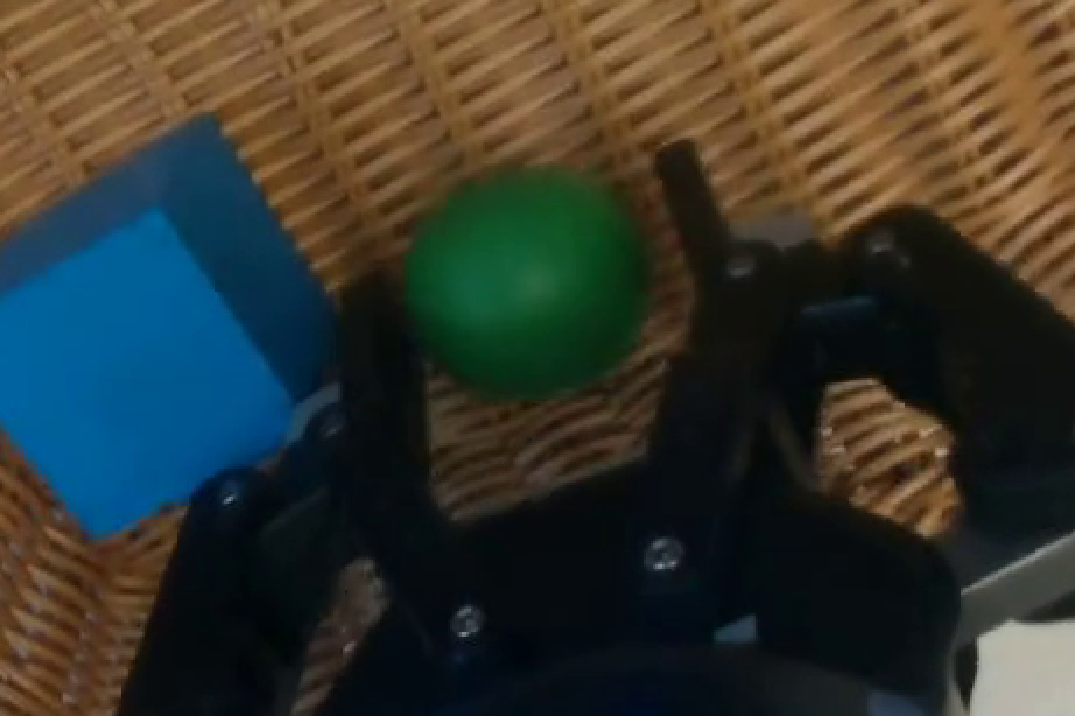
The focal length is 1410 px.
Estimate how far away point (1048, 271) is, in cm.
28.0
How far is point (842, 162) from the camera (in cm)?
27.4
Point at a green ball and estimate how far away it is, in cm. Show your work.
Pixel: (528, 271)
Edges: (406, 283), (647, 283)
Size in pixels = 647 - 406 = 241 px
Actual size ~ 4.1 cm
Distance from the camera = focal length * actual size / size in pixels = 1410 * 4.1 / 241 = 24.0 cm
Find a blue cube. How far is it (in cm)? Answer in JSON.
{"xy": [143, 334], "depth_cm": 23.8}
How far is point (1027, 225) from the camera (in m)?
0.272
